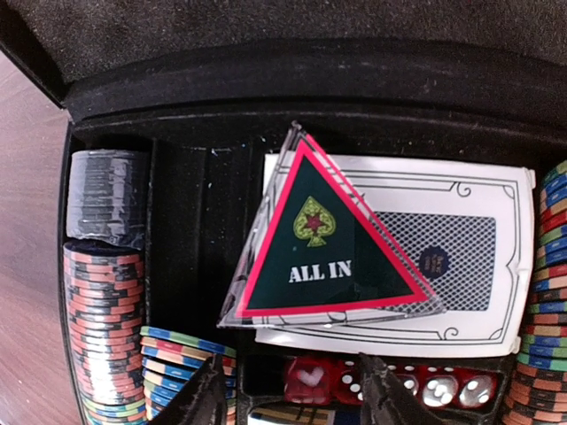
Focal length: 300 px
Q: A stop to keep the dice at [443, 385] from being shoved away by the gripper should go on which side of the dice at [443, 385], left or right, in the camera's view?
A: right
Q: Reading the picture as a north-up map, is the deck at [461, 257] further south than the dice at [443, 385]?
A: no
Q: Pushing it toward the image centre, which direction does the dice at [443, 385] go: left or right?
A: left
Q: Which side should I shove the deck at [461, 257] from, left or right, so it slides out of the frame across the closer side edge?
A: left
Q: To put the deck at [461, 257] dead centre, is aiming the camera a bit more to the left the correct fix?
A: no
